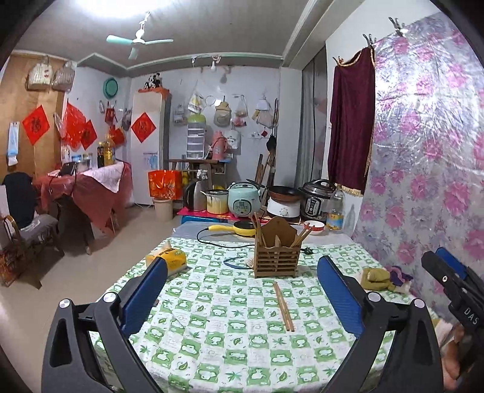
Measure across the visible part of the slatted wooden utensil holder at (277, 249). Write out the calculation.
Physical size ≈ 15.2 cm
Opposite edges: (254, 247), (301, 246)
Size in pixels = √((301 − 254)² + (247 − 246)²) = 47 px
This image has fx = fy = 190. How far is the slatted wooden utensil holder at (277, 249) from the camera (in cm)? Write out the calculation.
Depth = focal length × physical size / size in pixels = 190 × 15.2 / 47 = 61.4 cm
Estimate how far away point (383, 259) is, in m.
0.687
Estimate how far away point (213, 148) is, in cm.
231.3
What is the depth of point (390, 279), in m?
0.442
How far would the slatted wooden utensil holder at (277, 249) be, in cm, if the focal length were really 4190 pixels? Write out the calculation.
Depth = focal length × physical size / size in pixels = 4190 × 15.2 / 47 = 1355.1 cm
